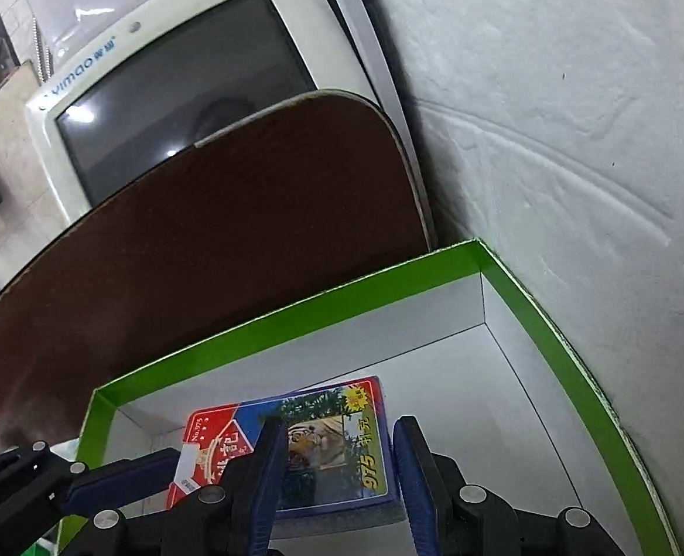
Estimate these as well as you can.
Which of these is closer to the viewer: pixel (257, 525) or pixel (509, 91)?
Answer:
Looking at pixel (257, 525) and pixel (509, 91), what sits nearer the lens is pixel (257, 525).
how far away is pixel (45, 375) from the camera in this shot
Answer:
The distance from the camera to pixel (45, 375) comes out to 21.0 centimeters.
Pixel (40, 455) — depth?
Answer:
From the lens, pixel (40, 455) is about 9.8 centimeters away.
If I'm looking through this camera, how far away is pixel (48, 277)?
Answer:
The depth of pixel (48, 277) is 17.3 centimeters.
Depth reading at pixel (451, 433)?
Answer:
Pixel (451, 433) sits 17.8 centimeters from the camera.
please estimate depth for pixel (155, 85)
Answer:
The camera sees pixel (155, 85) at a depth of 17.8 centimeters.
Measure pixel (40, 455) to pixel (155, 85), straight line.
Answer:
The actual distance between pixel (40, 455) and pixel (155, 85) is close to 20.8 centimeters.
How far from pixel (45, 375) is pixel (257, 525)?
Answer:
The vector from pixel (257, 525) to pixel (45, 375) has a length of 26.4 centimeters.
